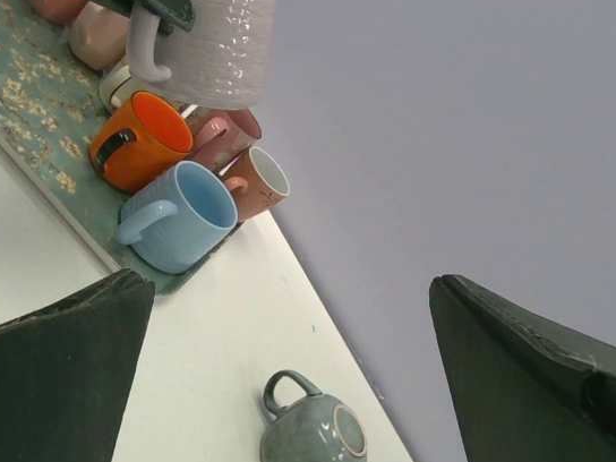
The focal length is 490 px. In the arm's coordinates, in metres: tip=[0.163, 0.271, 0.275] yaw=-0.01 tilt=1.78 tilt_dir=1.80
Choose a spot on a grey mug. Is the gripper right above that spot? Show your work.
Grey mug: pixel (314, 437)
Going straight down, the gripper lands: below the image
Error right in the image ≈ 0.243 m
Error up in the image ≈ 0.161 m
Image right, in the arm's axes = (cos(yaw), sin(yaw)) = (cos(-0.01), sin(-0.01)) = (1.000, -0.010)
Image up, in the arm's axes = (-sin(yaw), cos(yaw)) = (0.010, 1.000)
Move = error right × image right + error up × image up = 0.243 × (1.000, -0.010) + 0.161 × (0.010, 1.000) = (0.245, 0.159) m
Goal = tip + move = (0.163, 0.271) + (0.245, 0.159) = (0.408, 0.430) m
Distance to move = √(0.245² + 0.159²) = 0.292 m
Lined up (within 0.02 m)? 0.292 ≥ 0.02, so no
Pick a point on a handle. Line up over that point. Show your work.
Handle: pixel (160, 208)
Going straight down, the gripper lands: below the image
Error right in the image ≈ 0.014 m
Error up in the image ≈ 0.280 m
Image right, in the arm's axes = (cos(yaw), sin(yaw)) = (cos(-0.01), sin(-0.01)) = (1.000, -0.010)
Image up, in the arm's axes = (-sin(yaw), cos(yaw)) = (0.010, 1.000)
Move = error right × image right + error up × image up = 0.014 × (1.000, -0.010) + 0.280 × (0.010, 1.000) = (0.017, 0.280) m
Goal = tip + move = (0.163, 0.271) + (0.017, 0.280) = (0.180, 0.551) m
Distance to move = √(0.017² + 0.280²) = 0.281 m
Lined up before moving (within 0.02 m)? 0.281 ≥ 0.02, so no
